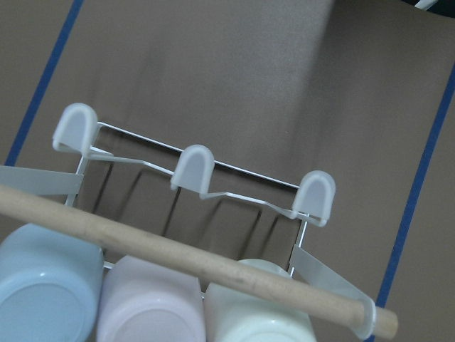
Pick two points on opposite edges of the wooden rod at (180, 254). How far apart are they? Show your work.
Actual size: about 1.2 cm
Endpoints: (176, 269), (184, 244)
Size in the image = sqrt((184 - 176)^2 + (269 - 244)^2) = 26 px
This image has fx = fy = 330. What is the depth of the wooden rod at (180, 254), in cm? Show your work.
Depth = focal length * actual size / size in the image = 330 * 1.2 / 26 = 15.2 cm
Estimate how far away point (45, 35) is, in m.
0.34
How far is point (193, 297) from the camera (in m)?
0.19
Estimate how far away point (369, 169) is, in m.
0.34
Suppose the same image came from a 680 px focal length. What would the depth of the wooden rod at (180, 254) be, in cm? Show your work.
Depth = focal length * actual size / size in the image = 680 * 1.2 / 26 = 31.4 cm
